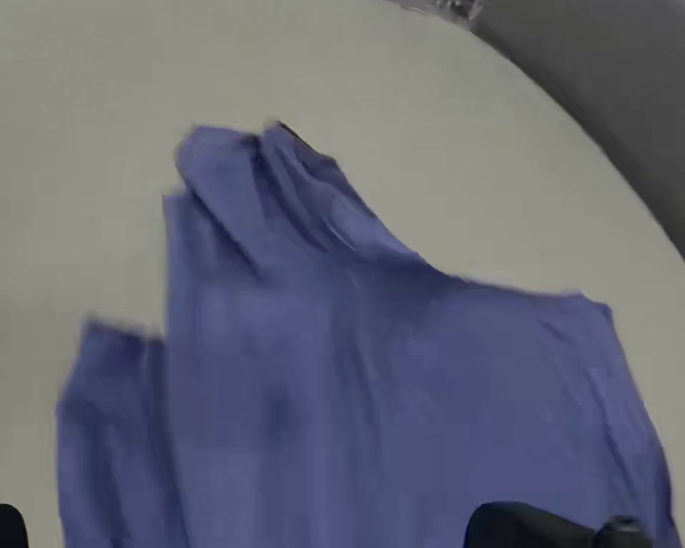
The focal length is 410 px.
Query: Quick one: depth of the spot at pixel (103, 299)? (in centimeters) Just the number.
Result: 24.9
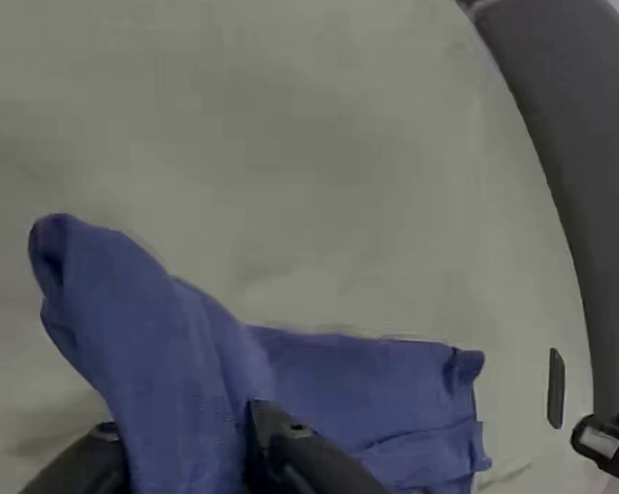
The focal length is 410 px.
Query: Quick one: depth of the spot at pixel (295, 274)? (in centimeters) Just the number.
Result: 37.0
